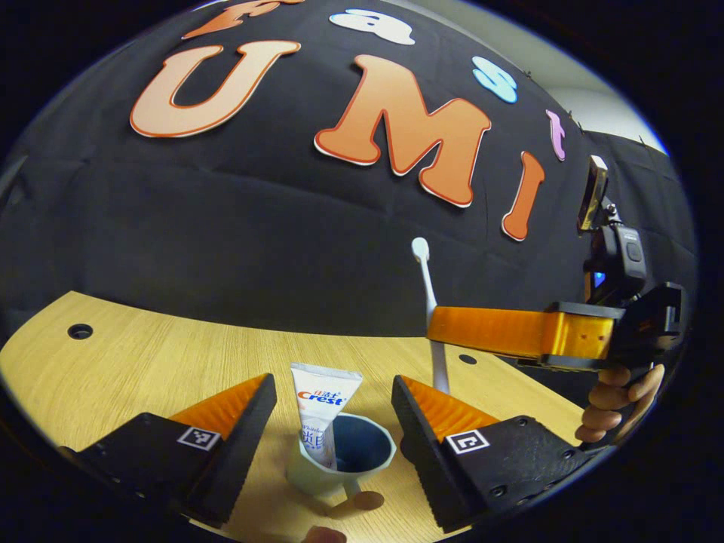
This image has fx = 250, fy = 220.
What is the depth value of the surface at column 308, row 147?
Measured from the camera, the surface at column 308, row 147 is 0.404 m away.
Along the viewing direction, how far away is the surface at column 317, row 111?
The surface at column 317, row 111 sits 0.385 m from the camera.
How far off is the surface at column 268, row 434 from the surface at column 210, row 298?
From the surface at column 210, row 298 to the surface at column 268, row 434 it is 0.331 m.
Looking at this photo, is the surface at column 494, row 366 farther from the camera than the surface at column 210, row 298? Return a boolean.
True
